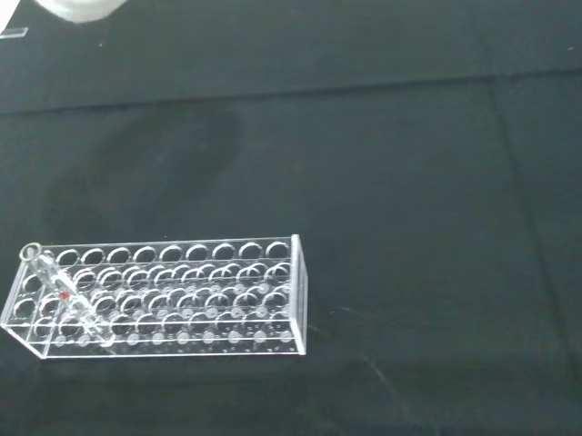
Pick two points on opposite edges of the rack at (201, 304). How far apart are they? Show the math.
Actual span ≈ 26.4 cm
Opposite edges: (6, 299), (307, 294)
Span in pixels = sqrt((307 - 6)^2 + (299 - 294)^2) = 301 px
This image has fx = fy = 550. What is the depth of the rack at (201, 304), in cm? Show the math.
Distance from the camera = focal length * actual span / span in pixels = 550 * 26.4 / 301 = 48.2 cm
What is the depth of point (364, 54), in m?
0.74
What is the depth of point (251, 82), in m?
0.73
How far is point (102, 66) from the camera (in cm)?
78.6
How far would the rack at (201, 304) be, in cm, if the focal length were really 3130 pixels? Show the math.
Distance from the camera = focal length * actual span / span in pixels = 3130 * 26.4 / 301 = 274.5 cm
